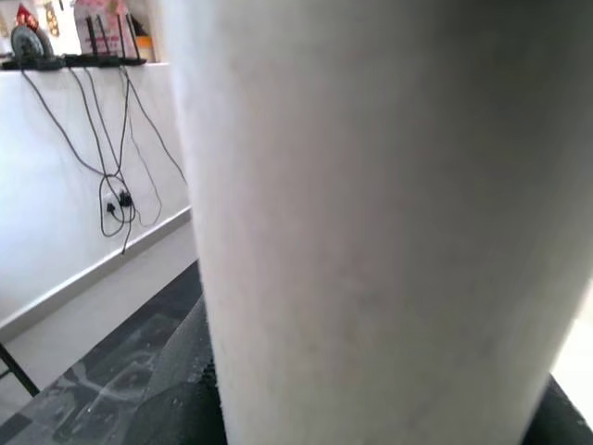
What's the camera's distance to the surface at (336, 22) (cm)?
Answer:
4.1 cm
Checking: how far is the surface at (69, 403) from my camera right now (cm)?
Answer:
21.2 cm
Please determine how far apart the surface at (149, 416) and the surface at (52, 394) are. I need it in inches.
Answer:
8.2 in
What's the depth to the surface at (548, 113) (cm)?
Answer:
4.2 cm
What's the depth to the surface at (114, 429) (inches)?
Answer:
7.7 in
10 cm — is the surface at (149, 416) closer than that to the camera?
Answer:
Yep
